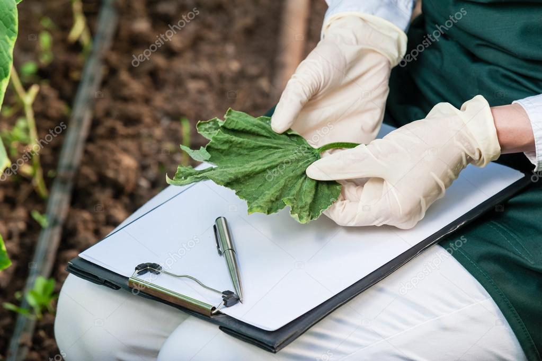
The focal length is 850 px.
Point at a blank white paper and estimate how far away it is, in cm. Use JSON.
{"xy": [274, 246], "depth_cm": 69.3}
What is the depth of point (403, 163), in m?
0.693
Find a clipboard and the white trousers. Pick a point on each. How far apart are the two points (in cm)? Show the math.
Clipboard: at (313, 312), depth ≈ 63.9 cm
White trousers: at (347, 333), depth ≈ 66.5 cm
Difference in the image plane ≈ 3.4 cm
Depth difference = 66.5 - 63.9 = 2.6 cm
Distance = √(difference in the image plane² + depth difference²) = √(3.4² + 2.6²) = 4.3 cm
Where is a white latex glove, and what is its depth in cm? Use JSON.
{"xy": [409, 165], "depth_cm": 69.2}
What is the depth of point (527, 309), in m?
0.678
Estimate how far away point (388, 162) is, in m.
0.692
